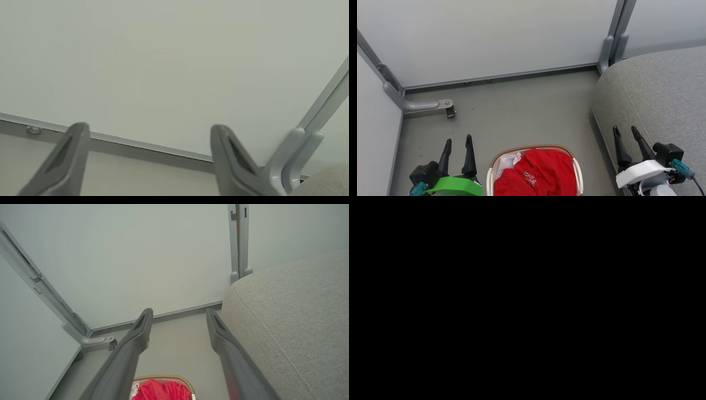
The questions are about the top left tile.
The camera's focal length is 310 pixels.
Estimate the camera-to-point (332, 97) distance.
85.7 cm
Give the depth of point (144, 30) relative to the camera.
68.1 cm
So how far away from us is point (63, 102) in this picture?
72.7 cm
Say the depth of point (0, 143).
74.2 cm
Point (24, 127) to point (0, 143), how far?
9.2 cm
